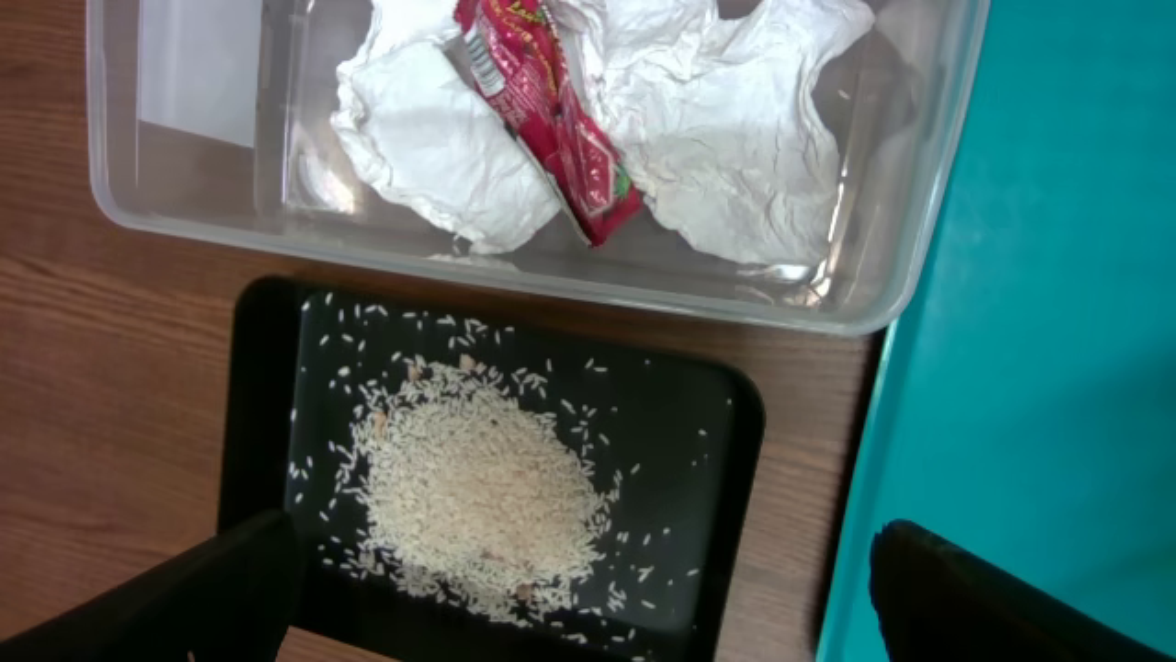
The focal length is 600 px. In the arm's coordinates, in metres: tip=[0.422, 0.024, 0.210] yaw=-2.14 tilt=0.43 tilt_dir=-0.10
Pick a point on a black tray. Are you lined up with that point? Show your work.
Black tray: pixel (675, 396)
Going straight down, the gripper lands at: (670, 368)
Error right in the picture ~ 0.003 m
Error up in the picture ~ -0.014 m
Picture right, in the arm's axes = (cos(yaw), sin(yaw)) = (cos(-2.14), sin(-2.14)) = (-0.539, -0.842)
Picture up, in the arm's axes = (-sin(yaw), cos(yaw)) = (0.842, -0.539)
Move = error right * picture right + error up * picture up = 0.003 * (-0.539, -0.842) + (-0.014) * (0.842, -0.539) = (-0.013, 0.005) m
New position = tip + move = (0.422, 0.024) + (-0.013, 0.005) = (0.409, 0.029) m
Length of the move = sqrt((-0.013)**2 + 0.005**2) = 0.014 m
Lined up (within 0.02 m)? 0.014 < 0.02, so yes
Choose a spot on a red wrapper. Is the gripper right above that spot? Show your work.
Red wrapper: pixel (533, 76)
Going straight down, the gripper lands at: (670, 368)
Error right in the picture ~ -0.061 m
Error up in the picture ~ 0.134 m
Picture right, in the arm's axes = (cos(yaw), sin(yaw)) = (cos(-2.14), sin(-2.14)) = (-0.539, -0.842)
Picture up, in the arm's axes = (-sin(yaw), cos(yaw)) = (0.842, -0.539)
Move = error right * picture right + error up * picture up = -0.061 * (-0.539, -0.842) + 0.134 * (0.842, -0.539) = (0.146, -0.021) m
New position = tip + move = (0.422, 0.024) + (0.146, -0.021) = (0.568, 0.003) m
Length of the move = sqrt(0.146**2 + (-0.021)**2) = 0.148 m
Lined up (within 0.02 m)? 0.148 >= 0.02, so no
